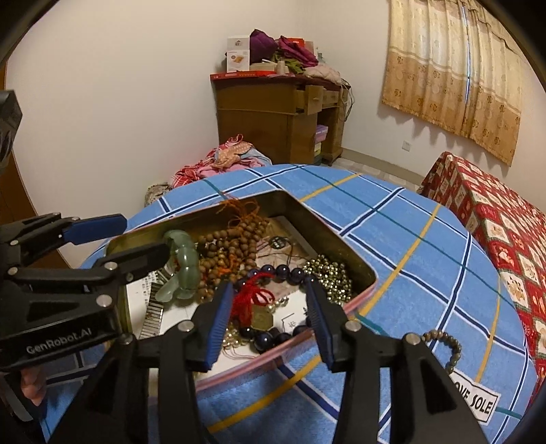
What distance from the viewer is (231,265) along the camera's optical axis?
18.2cm

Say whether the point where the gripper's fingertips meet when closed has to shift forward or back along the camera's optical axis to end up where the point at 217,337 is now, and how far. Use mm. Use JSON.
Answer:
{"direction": "back", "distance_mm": 45}

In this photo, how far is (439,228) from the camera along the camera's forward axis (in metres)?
0.24

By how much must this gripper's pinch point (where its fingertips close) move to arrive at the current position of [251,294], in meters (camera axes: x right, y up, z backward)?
(-0.012, -0.007, -0.015)

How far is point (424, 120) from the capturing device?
1301 mm

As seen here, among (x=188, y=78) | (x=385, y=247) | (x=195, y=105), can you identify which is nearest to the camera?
(x=385, y=247)

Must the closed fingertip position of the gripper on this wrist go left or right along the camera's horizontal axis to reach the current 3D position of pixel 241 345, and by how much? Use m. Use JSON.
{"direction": "left", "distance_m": 0.020}

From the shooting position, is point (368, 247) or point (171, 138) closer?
point (368, 247)

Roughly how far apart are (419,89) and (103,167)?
234.2cm

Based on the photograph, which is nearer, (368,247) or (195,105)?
(368,247)

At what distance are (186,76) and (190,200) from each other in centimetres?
109.3

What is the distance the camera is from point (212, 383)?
0.295ft

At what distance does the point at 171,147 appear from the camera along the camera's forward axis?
1049 mm

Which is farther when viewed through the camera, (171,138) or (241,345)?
(171,138)

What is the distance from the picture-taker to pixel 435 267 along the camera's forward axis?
0.19 metres

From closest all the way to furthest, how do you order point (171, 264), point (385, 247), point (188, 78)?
point (171, 264)
point (385, 247)
point (188, 78)

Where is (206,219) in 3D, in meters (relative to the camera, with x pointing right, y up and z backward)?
(-0.060, 0.014, -0.204)

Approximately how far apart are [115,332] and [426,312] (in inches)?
9.40

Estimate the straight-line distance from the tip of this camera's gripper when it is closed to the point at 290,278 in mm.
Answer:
61

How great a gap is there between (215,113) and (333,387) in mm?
1463

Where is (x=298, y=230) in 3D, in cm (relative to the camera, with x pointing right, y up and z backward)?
(3.6, 0.3, -23.0)

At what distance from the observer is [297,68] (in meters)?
1.08

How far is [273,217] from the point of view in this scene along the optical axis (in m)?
0.25

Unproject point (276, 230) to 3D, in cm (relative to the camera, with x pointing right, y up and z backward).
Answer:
(1.1, 0.3, -23.9)

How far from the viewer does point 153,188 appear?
102.7cm

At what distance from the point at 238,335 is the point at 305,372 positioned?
0.06m

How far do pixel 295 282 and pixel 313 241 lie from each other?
0.162ft
